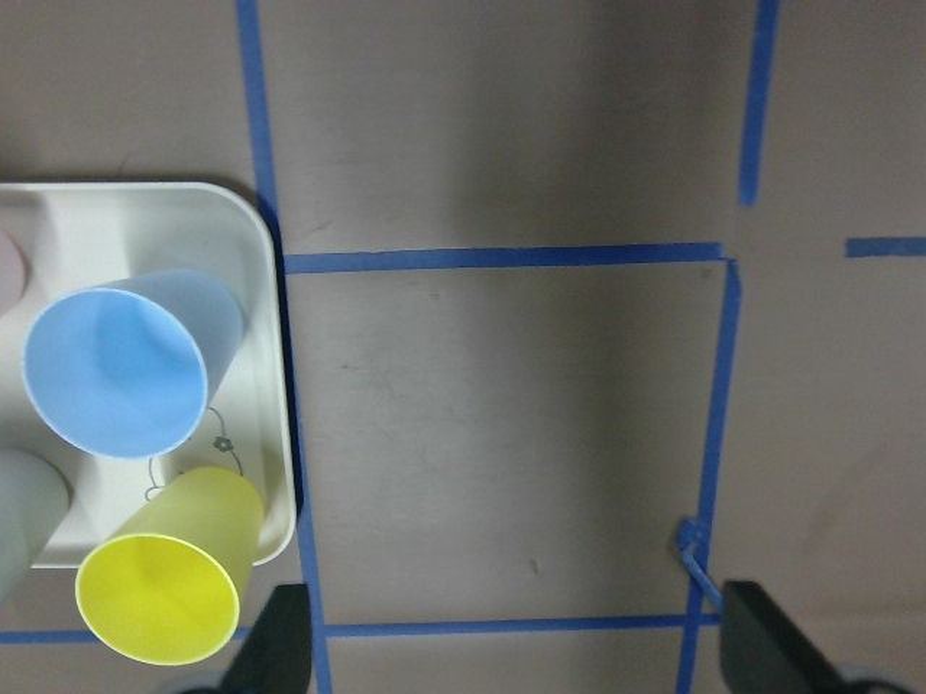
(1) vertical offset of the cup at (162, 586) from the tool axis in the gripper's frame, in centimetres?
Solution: 8.7 cm down
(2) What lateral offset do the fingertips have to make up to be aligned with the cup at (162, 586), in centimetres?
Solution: 17.3 cm left
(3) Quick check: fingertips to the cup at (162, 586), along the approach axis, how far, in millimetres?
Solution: 184 mm
